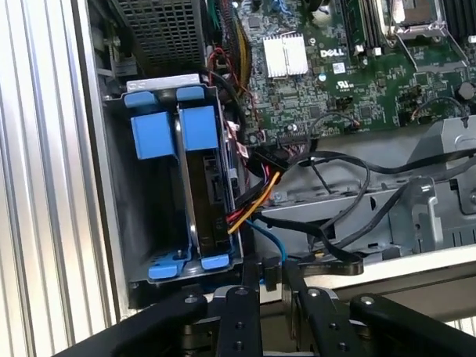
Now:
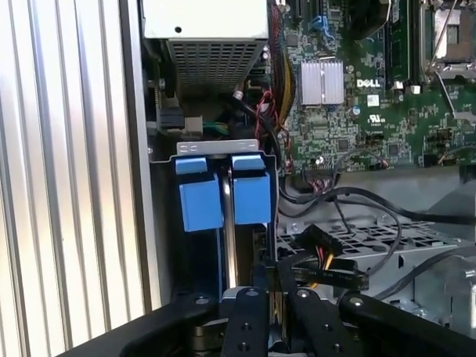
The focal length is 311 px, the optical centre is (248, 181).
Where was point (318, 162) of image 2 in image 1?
[291, 129]
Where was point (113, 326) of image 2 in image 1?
[110, 307]
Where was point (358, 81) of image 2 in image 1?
[322, 51]
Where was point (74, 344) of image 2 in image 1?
[74, 326]
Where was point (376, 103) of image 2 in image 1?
[343, 70]
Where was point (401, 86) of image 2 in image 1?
[361, 49]
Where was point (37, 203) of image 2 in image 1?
[35, 191]
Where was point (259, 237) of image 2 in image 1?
[210, 164]
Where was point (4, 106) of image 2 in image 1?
[5, 106]
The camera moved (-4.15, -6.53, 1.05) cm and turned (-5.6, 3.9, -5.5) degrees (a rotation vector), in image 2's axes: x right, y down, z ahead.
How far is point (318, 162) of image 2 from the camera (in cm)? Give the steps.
In image 1: (291, 129)
Lens distortion: small
With the camera's turn undone = (291, 129) rotated by (5.6, -3.9, 5.5) degrees = (277, 101)
Shift in y = 101 - 162 = -61 px
Pixels from centre = 101 - 181 = -80 px
Depth = (focal length * move down - pixels from centre * move ahead) / shift = (311 * (-6.53) - (-80) * 1.05) / (-61) = (-2030.83 - (-84)) / (-61) = -1946.83 / (-61) = 31.9 cm
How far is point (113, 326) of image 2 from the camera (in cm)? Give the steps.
In image 1: (110, 307)
Lens distortion: small
With the camera's turn undone = (110, 307) rotated by (5.6, -3.9, 5.5) degrees = (79, 262)
Shift in y = 262 - 326 = -64 px
Pixels from centre = 262 - 181 = 81 px
Depth = (focal length * move down - pixels from centre * move ahead) / shift = (311 * (-6.53) - 81 * 1.05) / (-64) = (-2030.83 - 85.05) / (-64) = -2115.88 / (-64) = 33.1 cm
